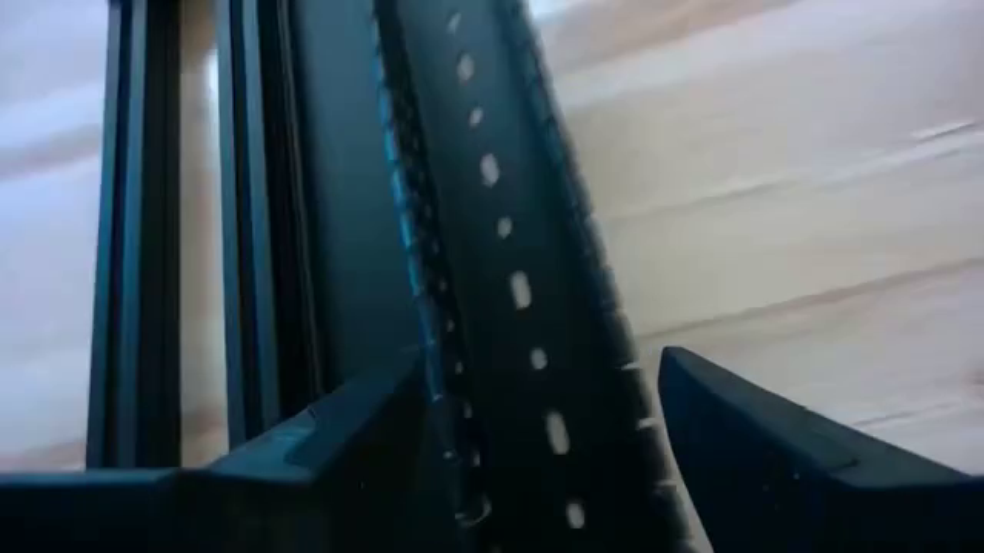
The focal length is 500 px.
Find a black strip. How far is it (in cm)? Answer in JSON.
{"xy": [134, 389], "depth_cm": 20.5}
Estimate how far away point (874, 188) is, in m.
0.187
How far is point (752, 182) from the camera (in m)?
0.198
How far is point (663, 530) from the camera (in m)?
0.133
